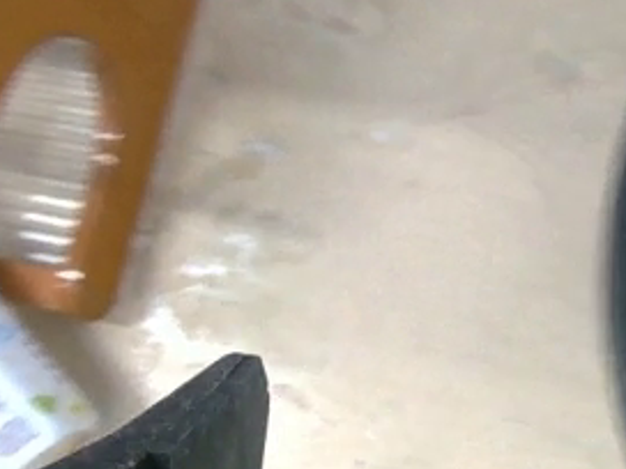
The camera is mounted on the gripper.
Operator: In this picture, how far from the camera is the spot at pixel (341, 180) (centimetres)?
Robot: Measured from the camera, the spot at pixel (341, 180) is 51.4 cm away.
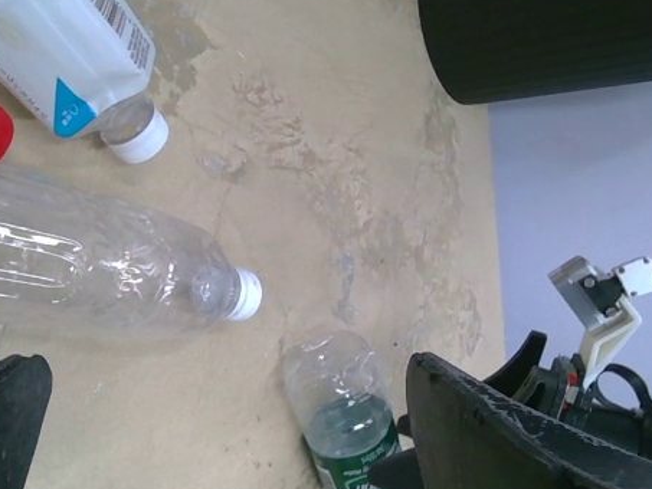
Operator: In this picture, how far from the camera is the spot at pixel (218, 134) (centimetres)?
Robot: Measured from the camera, the spot at pixel (218, 134) is 38.9 cm away.
